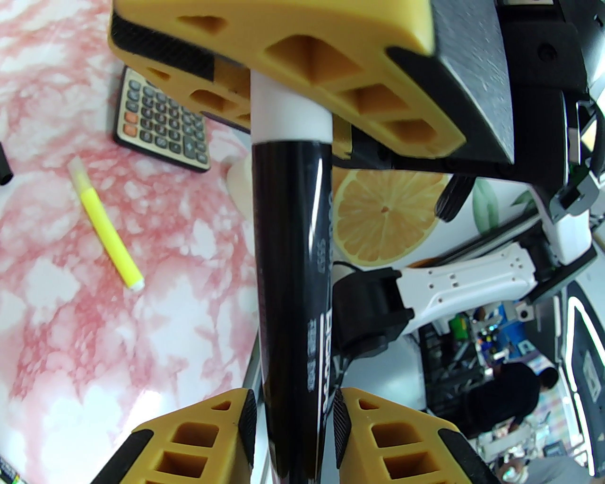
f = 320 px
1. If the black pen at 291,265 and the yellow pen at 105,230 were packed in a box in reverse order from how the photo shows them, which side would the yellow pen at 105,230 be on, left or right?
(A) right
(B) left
(A) right
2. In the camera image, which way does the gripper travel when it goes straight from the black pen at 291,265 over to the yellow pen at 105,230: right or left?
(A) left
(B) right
(A) left
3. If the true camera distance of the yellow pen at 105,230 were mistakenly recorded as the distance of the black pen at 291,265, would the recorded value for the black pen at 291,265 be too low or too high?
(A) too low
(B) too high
(B) too high
